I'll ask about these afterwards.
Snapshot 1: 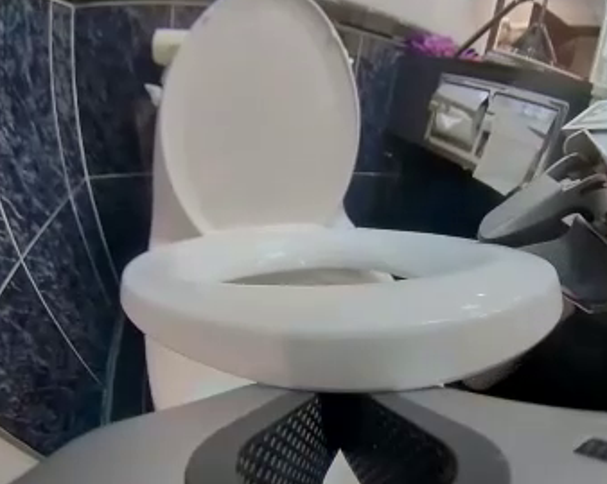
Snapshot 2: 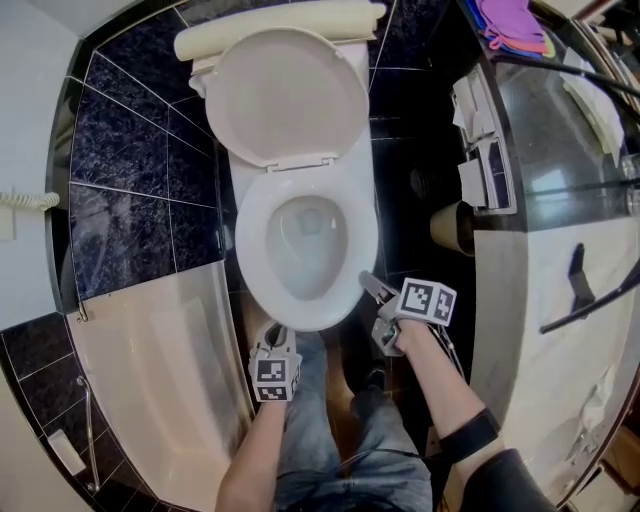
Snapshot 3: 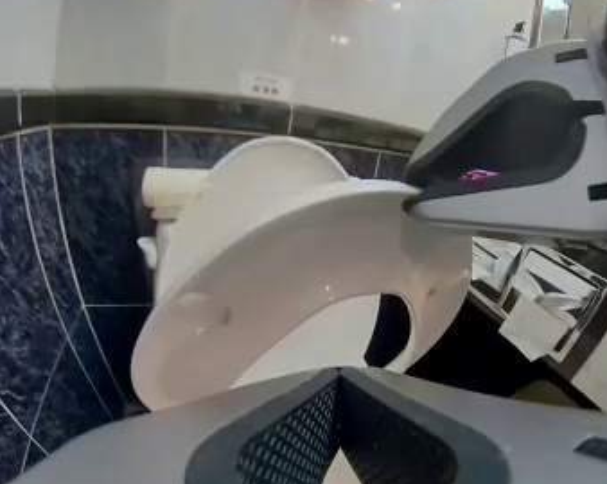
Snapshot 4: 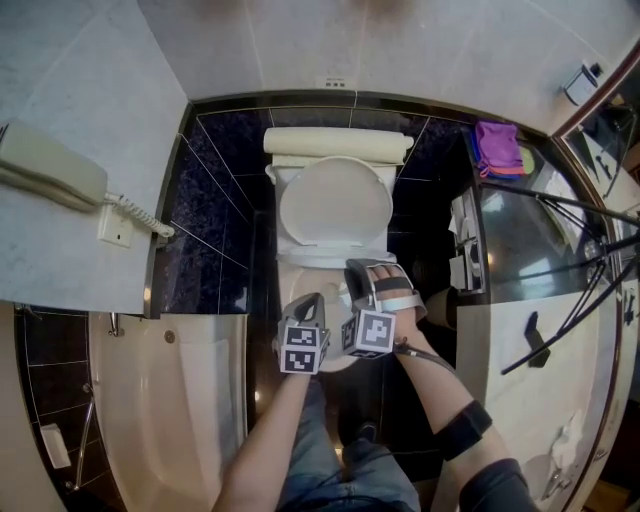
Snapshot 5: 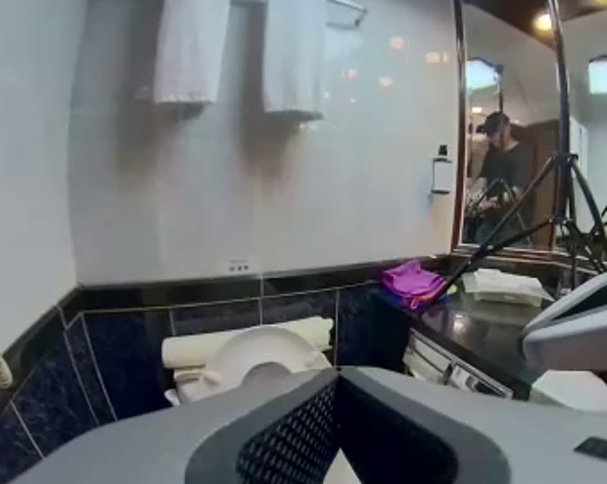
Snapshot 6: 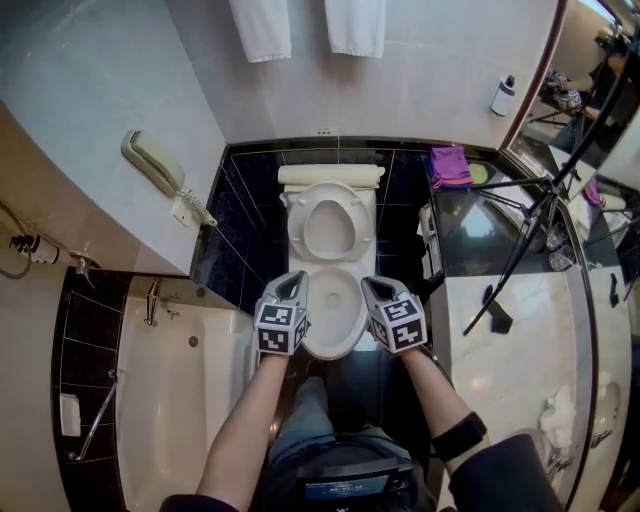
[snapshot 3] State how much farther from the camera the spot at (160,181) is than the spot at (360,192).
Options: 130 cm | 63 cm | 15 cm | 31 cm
31 cm

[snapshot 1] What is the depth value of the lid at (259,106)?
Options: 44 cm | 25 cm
44 cm

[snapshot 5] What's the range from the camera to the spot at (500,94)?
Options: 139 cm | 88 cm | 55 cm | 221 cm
88 cm

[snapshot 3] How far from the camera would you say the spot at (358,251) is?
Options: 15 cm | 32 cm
15 cm

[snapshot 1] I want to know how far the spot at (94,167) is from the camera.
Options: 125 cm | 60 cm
60 cm

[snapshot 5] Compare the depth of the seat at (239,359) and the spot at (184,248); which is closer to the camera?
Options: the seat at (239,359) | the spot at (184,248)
the seat at (239,359)

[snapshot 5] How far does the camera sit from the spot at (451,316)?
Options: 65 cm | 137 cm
65 cm

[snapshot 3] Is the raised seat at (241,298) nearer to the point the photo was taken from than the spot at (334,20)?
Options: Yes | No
Yes

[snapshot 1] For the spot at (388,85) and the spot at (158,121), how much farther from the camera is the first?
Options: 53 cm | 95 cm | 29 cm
29 cm

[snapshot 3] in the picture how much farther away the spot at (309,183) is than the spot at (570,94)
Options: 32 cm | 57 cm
32 cm

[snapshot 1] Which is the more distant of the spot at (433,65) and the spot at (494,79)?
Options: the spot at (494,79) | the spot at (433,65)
the spot at (433,65)

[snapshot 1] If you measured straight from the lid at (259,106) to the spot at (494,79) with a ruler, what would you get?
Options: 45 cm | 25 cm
45 cm

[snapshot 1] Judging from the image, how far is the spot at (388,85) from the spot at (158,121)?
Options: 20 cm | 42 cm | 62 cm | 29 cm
62 cm

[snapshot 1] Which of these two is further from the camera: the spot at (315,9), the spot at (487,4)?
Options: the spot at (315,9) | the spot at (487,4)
the spot at (487,4)

